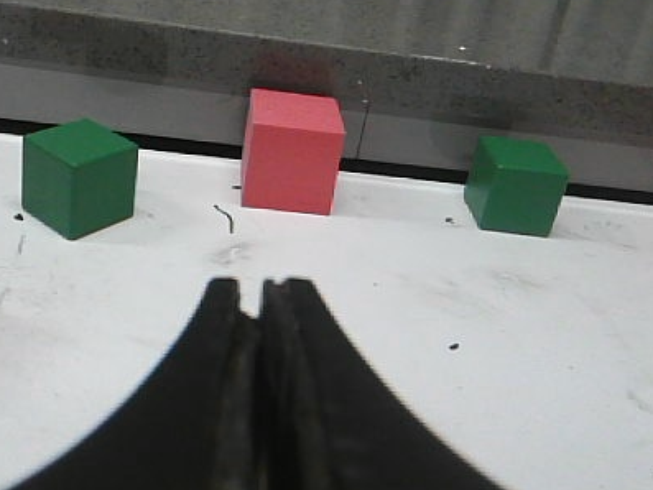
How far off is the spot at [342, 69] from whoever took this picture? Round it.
The depth is 55 centimeters.
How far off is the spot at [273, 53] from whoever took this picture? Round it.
The depth is 54 centimeters.
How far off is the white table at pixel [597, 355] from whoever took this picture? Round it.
The depth is 46 centimeters.
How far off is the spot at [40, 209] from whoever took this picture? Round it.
The depth is 46 centimeters.
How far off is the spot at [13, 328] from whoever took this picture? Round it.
The depth is 39 centimeters.
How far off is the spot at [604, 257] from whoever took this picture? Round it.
The depth is 55 centimeters.
